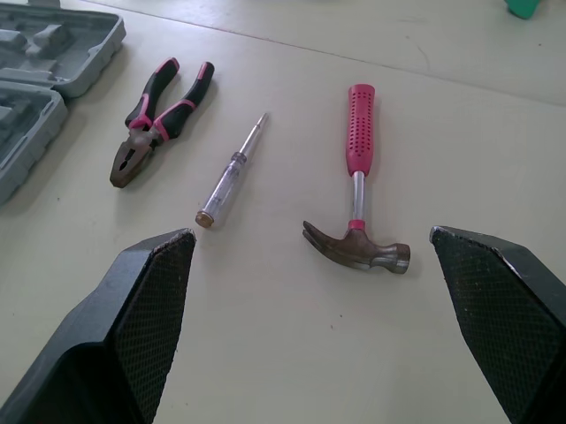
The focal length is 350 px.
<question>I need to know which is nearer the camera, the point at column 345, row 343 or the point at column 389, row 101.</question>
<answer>point at column 345, row 343</answer>
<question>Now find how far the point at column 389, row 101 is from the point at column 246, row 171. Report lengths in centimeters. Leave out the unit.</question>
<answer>15.3</answer>
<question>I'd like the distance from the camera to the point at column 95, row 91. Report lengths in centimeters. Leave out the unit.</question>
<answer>33.7</answer>
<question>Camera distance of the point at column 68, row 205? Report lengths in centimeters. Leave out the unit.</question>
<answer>26.4</answer>
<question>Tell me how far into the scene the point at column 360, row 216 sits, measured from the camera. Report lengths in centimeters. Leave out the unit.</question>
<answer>24.8</answer>
